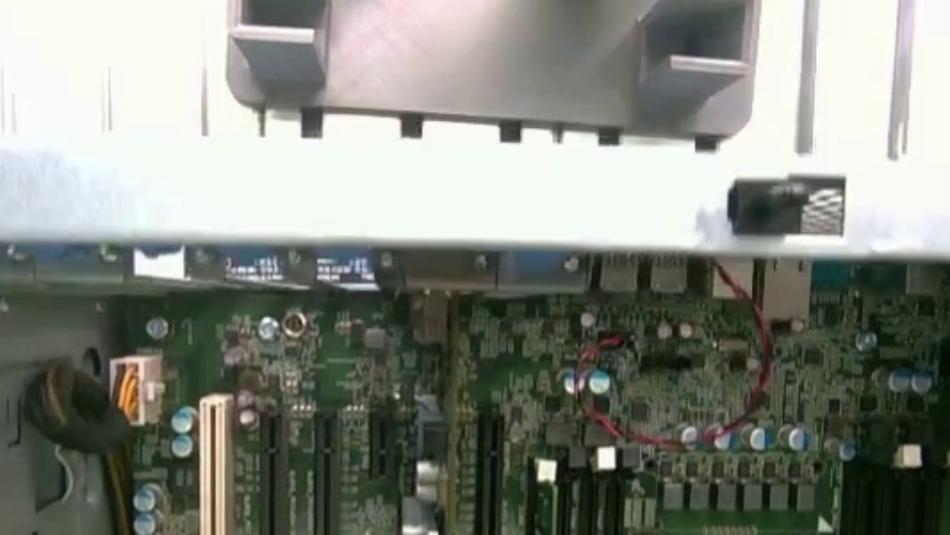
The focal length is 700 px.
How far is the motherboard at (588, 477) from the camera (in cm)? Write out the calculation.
Physical span ≈ 27.5 cm
Edge pixels: (134, 464), (842, 485)
Apparent span = √((842 − 134)² + (485 − 464)²) = 708 px
Distance from the camera = focal length × physical span / apparent span = 700 × 27.5 / 708 = 27.2 cm
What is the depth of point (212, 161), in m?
0.11
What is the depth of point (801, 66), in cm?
28.3
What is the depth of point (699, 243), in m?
0.12
